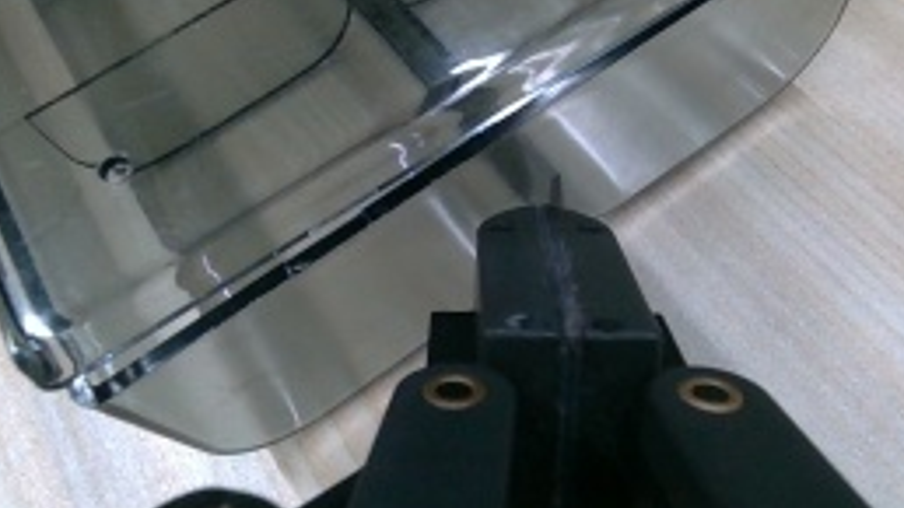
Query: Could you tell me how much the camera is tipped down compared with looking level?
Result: 65°
